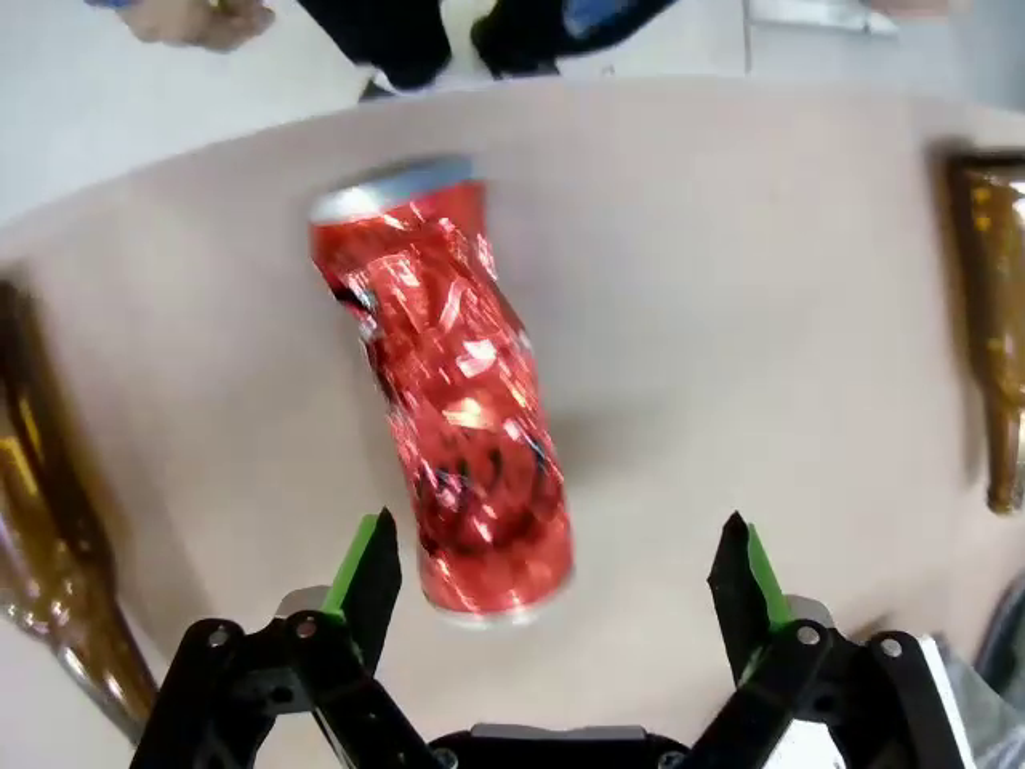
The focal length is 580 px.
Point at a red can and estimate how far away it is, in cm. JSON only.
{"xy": [457, 439], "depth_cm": 15.4}
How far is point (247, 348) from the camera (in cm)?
18.1
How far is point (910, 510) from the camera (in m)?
0.255
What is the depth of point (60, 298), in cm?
16.2
